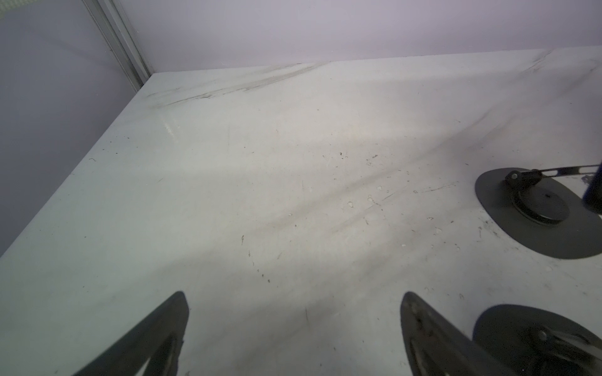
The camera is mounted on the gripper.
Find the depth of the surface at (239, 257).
I'd say 16.5 cm.
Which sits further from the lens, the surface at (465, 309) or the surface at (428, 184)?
It would be the surface at (428, 184).
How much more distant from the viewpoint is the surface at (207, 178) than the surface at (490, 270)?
It's 6.8 cm farther away.
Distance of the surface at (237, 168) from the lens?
It's 22.3 cm away.
